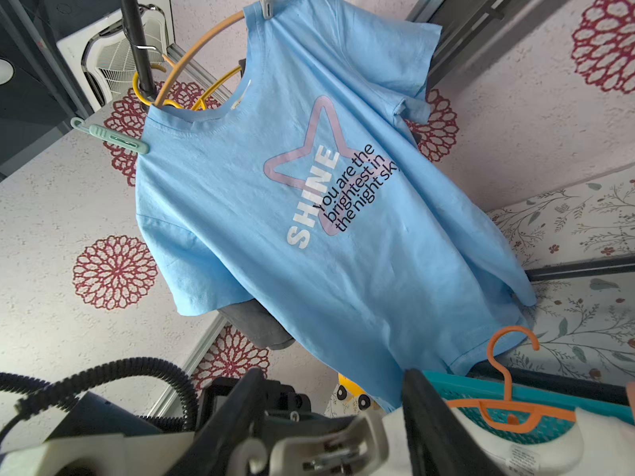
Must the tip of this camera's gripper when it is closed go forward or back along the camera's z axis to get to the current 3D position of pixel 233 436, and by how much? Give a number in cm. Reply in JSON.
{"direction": "back", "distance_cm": 2.5}

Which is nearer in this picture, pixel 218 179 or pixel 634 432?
pixel 634 432

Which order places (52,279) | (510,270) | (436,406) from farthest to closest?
(52,279), (510,270), (436,406)

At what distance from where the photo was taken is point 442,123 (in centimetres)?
56.5

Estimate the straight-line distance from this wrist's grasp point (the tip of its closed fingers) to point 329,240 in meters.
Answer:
0.30

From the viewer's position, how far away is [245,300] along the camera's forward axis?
1.320 ft

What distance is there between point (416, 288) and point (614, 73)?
42.1cm

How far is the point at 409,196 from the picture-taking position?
0.39 meters

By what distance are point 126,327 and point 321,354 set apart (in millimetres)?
542

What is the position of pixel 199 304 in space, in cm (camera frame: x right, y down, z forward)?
(-15.7, 8.2, 36.8)

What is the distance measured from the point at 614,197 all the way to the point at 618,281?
0.15 metres

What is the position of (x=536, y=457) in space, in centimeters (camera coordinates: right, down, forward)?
(20.8, 19.5, 24.3)

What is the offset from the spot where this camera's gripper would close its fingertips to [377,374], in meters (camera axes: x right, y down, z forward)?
(0.090, 0.154, 0.328)

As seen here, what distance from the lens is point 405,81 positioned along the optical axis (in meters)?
0.37

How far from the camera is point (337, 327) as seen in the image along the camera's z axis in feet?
1.35

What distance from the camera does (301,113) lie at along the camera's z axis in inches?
14.52

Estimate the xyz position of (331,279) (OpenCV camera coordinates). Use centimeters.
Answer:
(2.3, 5.8, 40.2)

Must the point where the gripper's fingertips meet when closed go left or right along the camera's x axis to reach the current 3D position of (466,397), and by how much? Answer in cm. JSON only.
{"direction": "right", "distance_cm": 17.8}

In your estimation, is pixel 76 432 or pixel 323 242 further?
pixel 323 242

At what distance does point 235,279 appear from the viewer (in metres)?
0.39

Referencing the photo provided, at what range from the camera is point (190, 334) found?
0.71 m

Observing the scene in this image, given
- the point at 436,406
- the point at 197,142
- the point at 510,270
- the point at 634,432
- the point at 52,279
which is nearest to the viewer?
the point at 436,406

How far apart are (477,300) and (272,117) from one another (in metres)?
0.39

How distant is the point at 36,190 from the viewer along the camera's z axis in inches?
25.77

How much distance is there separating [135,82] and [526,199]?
78.2 cm

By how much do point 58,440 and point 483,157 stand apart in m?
0.70

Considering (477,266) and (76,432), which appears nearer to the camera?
(76,432)
